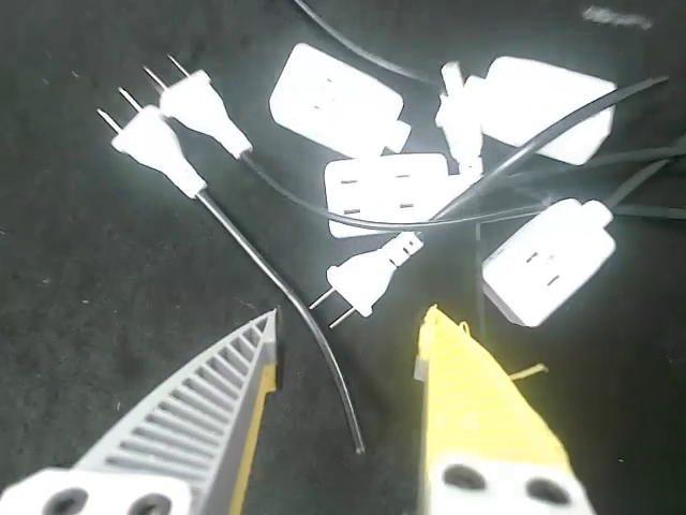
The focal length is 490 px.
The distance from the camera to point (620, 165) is 7.8 inches.
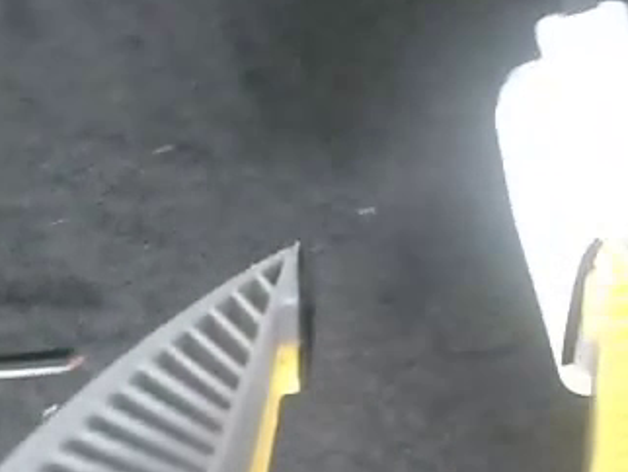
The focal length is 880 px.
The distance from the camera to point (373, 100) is 5.2 inches.
